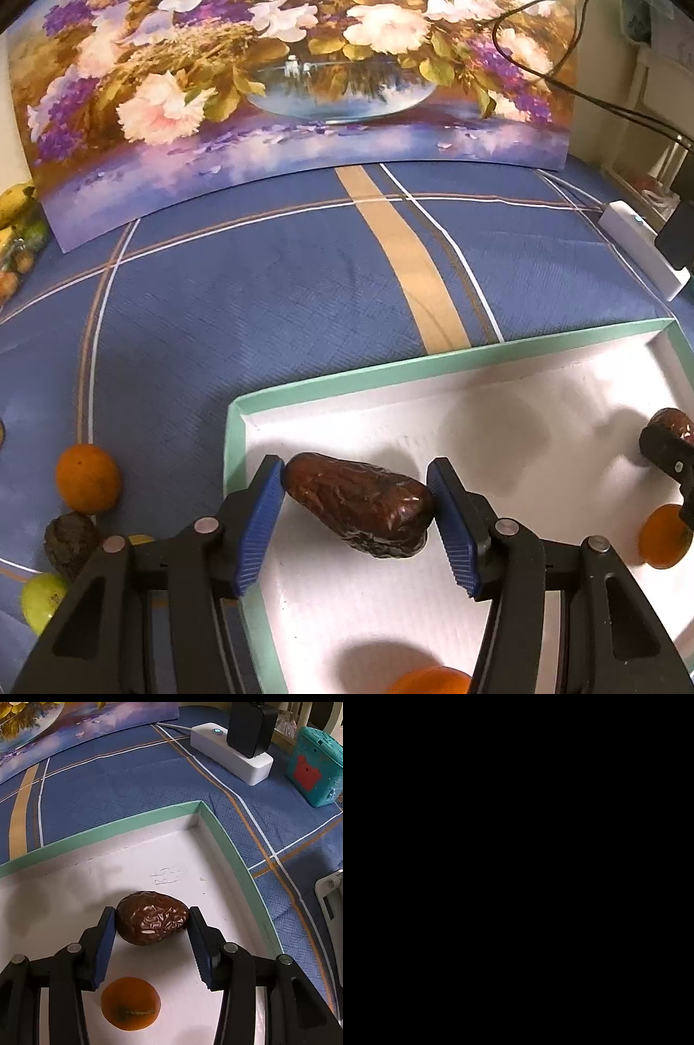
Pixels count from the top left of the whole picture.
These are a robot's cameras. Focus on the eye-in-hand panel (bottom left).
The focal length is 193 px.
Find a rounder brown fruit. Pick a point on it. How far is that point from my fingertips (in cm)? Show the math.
Where the fingertips would meet: at (151, 915), depth ~ 12.9 cm
Rounder brown fruit: at (152, 918), depth ~ 10.4 cm
Ahead = object depth - fingertip depth = 10.4 - 12.9 = -2.5 cm
Right of the fingertips ~ 0.0 cm
Down from the fingertips ~ -0.5 cm
Distance = sqrt(ahead**2 + right**2 + down**2) = sqrt((-2.5)**2 + 0.0**2 + (-0.5)**2) = 2.5 cm
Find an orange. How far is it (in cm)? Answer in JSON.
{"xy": [130, 1003], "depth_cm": 8.2}
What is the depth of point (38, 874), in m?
0.155
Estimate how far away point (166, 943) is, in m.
0.124
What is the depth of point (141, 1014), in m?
0.079
